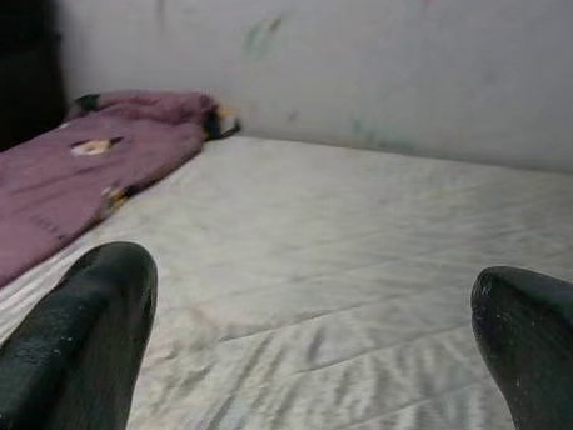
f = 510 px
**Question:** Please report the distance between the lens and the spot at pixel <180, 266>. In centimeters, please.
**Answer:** That's 83.7 cm.

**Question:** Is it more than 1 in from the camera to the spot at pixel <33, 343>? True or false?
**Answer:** True.

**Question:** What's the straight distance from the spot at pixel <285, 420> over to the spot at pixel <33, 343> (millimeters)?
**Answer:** The distance is about 532 mm.

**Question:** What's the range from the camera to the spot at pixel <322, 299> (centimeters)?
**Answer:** Close to 75.6 cm.

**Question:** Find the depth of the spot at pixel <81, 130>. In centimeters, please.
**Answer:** It's 139.5 cm away.

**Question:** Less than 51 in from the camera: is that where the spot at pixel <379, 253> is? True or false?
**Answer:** True.

